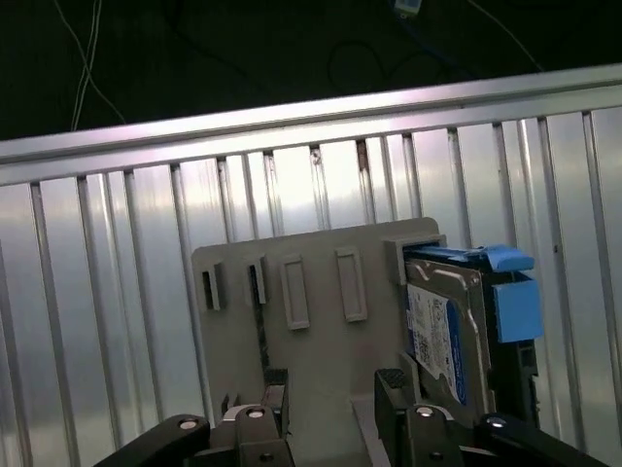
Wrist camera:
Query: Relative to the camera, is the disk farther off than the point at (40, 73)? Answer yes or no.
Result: no
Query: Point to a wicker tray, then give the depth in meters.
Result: There isn't a wicker tray in this view.
